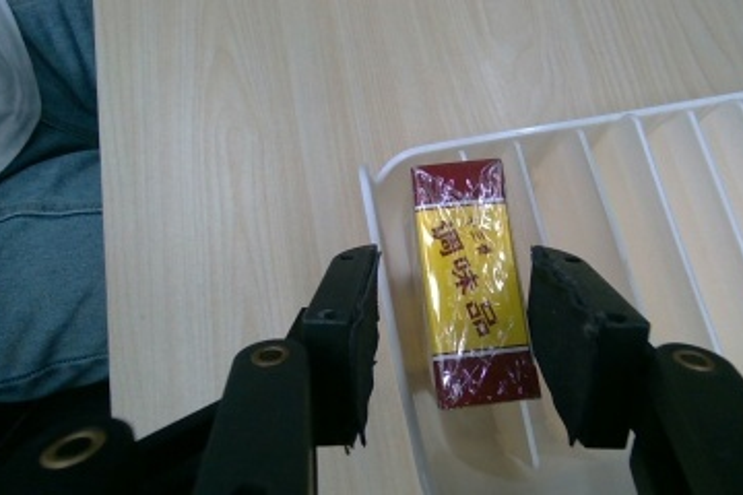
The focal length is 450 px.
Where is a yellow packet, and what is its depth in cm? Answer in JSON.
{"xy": [471, 281], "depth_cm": 12.1}
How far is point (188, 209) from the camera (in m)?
0.236
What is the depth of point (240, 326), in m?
0.223
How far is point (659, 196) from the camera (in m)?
0.246
